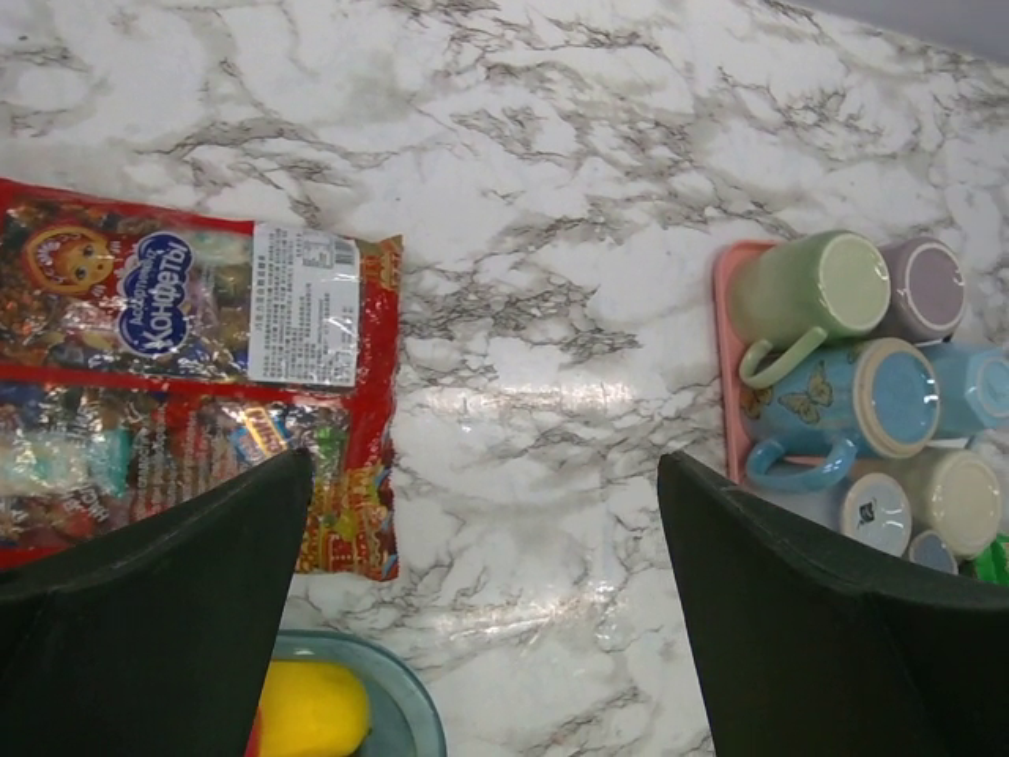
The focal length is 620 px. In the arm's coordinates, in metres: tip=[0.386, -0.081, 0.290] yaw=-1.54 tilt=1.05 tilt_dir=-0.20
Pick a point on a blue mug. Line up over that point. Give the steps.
Blue mug: at (853, 401)
Going straight down, the gripper lands at: (355, 466)
Gap right in the picture ≈ 0.312 m
Gap up in the picture ≈ 0.041 m
Picture right, in the arm's axes = (cos(yaw), sin(yaw)) = (cos(-1.54), sin(-1.54)) = (0.031, -1.000)
Picture up, in the arm's axes = (-sin(yaw), cos(yaw)) = (1.000, 0.031)
Move = gap right * picture right + gap up * picture up = 0.312 * (0.031, -1.000) + 0.041 * (1.000, 0.031) = (0.051, -0.311) m
Target = tip + move = (0.386, -0.081) + (0.051, -0.311) = (0.437, -0.392) m
Distance to move = sqrt(0.051^2 + (-0.311)^2) = 0.315 m
Lined up already (within 0.02 m)? 0.315 >= 0.02, so no
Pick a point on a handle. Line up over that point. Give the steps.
Handle: at (814, 338)
Going straight down, the gripper lands at: (355, 466)
Gap right in the picture ≈ 0.316 m
Gap up in the picture ≈ 0.091 m
Picture right, in the arm's axes = (cos(yaw), sin(yaw)) = (cos(-1.54), sin(-1.54)) = (0.031, -1.000)
Picture up, in the arm's axes = (-sin(yaw), cos(yaw)) = (1.000, 0.031)
Move = gap right * picture right + gap up * picture up = 0.316 * (0.031, -1.000) + 0.091 * (1.000, 0.031) = (0.101, -0.313) m
Target = tip + move = (0.386, -0.081) + (0.101, -0.313) = (0.487, -0.394) m
Distance to move = sqrt(0.101^2 + (-0.313)^2) = 0.329 m
Lined up already (within 0.02 m)? 0.329 >= 0.02, so no
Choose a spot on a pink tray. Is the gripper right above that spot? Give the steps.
Pink tray: at (741, 253)
Going straight down, the gripper lands at: (355, 466)
Gap right in the picture ≈ 0.317 m
Gap up in the picture ≈ 0.178 m
Picture right, in the arm's axes = (cos(yaw), sin(yaw)) = (cos(-1.54), sin(-1.54)) = (0.031, -1.000)
Picture up, in the arm's axes = (-sin(yaw), cos(yaw)) = (1.000, 0.031)
Move = gap right * picture right + gap up * picture up = 0.317 * (0.031, -1.000) + 0.178 * (1.000, 0.031) = (0.188, -0.311) m
Target = tip + move = (0.386, -0.081) + (0.188, -0.311) = (0.574, -0.392) m
Distance to move = sqrt(0.188^2 + (-0.311)^2) = 0.363 m
Lined up (within 0.02 m)? 0.363 >= 0.02, so no
